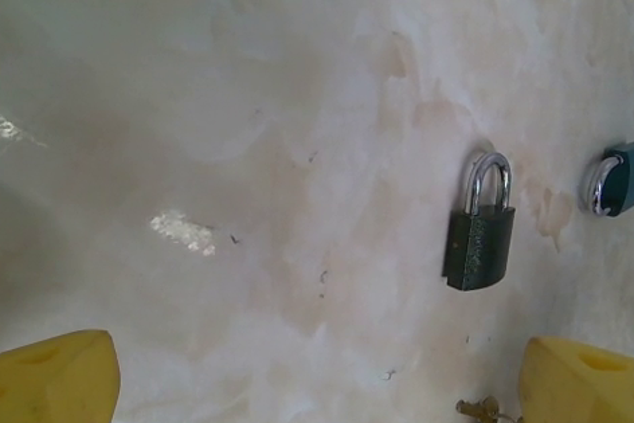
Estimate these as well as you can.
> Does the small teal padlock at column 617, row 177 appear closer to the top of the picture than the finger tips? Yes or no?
Yes.
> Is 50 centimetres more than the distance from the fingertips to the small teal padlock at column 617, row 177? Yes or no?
yes
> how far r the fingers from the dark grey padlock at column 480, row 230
4 inches.
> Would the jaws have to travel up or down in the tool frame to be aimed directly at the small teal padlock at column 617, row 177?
Down.
